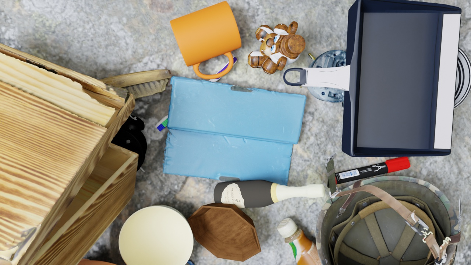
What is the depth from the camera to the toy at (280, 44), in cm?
54.9
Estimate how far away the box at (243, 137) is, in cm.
58.6
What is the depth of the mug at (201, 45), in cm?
55.9
